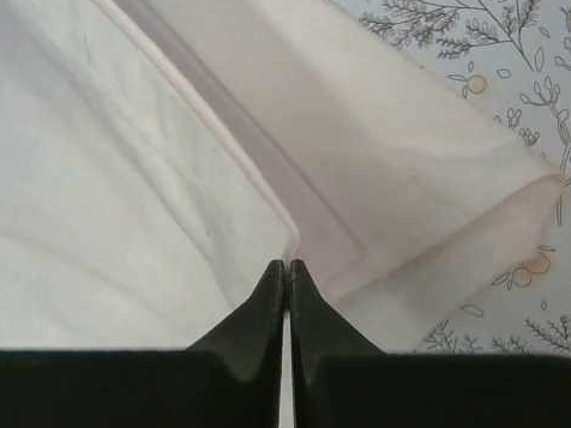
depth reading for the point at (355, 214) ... 25 centimeters
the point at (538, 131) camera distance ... 23 centimeters
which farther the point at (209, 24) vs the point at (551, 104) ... the point at (209, 24)
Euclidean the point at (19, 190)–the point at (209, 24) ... 16 centimeters
